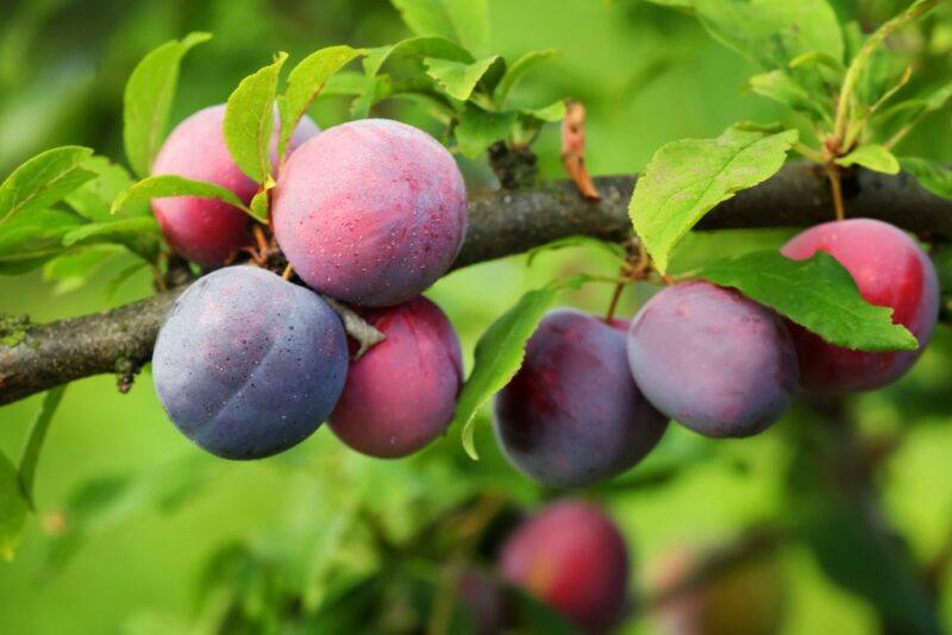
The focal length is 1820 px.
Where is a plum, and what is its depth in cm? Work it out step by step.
Location: (248, 362)
Opposite edges: (157, 388), (345, 335)
Size in pixels = √((345 - 157)² + (388 - 335)²) = 195 px
True size ≈ 4.2 cm
Depth = focal length × true size / size in pixels = 1820 × 4.2 / 195 = 39.2 cm
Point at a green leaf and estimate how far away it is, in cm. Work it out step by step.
Location: (813, 297)
Opposite edges: (711, 264), (918, 345)
Size in pixels = √((918 - 711)² + (345 - 264)²) = 222 px
True size ≈ 4.9 cm
Depth = focal length × true size / size in pixels = 1820 × 4.9 / 222 = 40.2 cm
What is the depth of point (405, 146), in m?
0.393
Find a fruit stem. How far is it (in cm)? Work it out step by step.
Location: (835, 189)
Opposite edges: (831, 162), (841, 219)
Size in pixels = √((841 - 831)² + (219 - 162)²) = 58 px
True size ≈ 1.4 cm
Depth = focal length × true size / size in pixels = 1820 × 1.4 / 58 = 43.9 cm
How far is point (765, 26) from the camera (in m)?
0.456
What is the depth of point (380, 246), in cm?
38.8
